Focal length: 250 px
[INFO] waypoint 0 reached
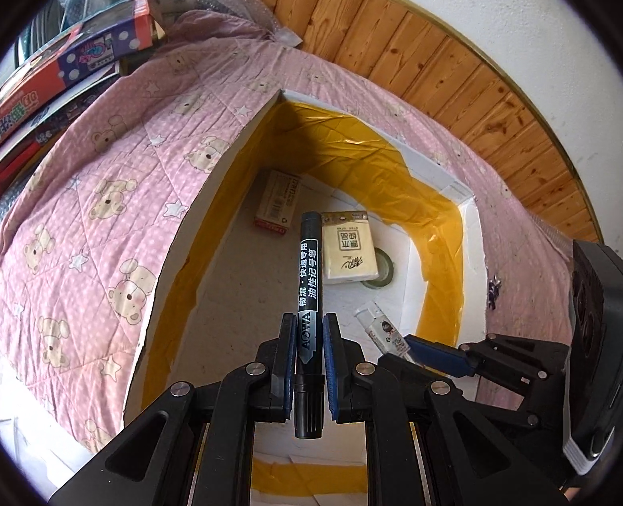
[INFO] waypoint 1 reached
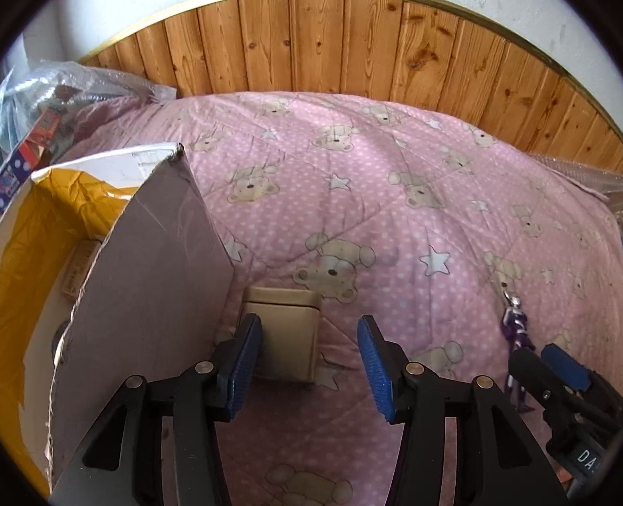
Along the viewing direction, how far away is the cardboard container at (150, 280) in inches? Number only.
3.4

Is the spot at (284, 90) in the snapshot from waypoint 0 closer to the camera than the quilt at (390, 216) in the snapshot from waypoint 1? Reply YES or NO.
YES

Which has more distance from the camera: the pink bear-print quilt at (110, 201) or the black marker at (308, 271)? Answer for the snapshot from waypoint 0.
pink bear-print quilt

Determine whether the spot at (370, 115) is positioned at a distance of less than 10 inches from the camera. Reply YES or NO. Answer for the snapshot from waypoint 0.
NO

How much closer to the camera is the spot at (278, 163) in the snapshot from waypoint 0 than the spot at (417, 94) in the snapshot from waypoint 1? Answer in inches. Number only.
2.9

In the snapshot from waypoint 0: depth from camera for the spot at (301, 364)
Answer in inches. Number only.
4.3

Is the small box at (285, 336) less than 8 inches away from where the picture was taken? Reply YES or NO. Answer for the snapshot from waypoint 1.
YES

